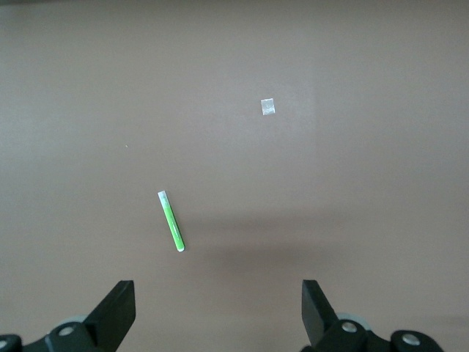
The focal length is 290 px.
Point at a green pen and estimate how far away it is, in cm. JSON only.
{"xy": [163, 198], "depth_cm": 58.7}
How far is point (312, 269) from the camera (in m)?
0.579
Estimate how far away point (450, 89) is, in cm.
51.5
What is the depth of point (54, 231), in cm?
62.5
